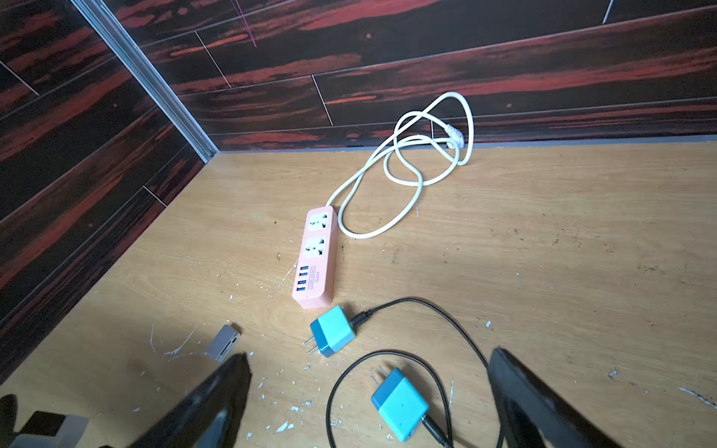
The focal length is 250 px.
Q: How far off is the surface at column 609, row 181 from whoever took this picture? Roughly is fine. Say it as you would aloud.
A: fourteen inches
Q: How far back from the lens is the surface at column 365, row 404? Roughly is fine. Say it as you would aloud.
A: eleven inches
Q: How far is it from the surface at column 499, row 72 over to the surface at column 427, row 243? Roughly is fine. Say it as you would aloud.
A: eleven inches
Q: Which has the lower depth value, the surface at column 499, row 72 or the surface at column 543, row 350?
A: the surface at column 543, row 350
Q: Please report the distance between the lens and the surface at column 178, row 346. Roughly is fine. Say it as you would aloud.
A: fifteen inches
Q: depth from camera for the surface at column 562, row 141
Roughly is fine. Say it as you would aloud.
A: seventeen inches
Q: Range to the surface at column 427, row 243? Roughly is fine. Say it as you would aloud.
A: fifteen inches
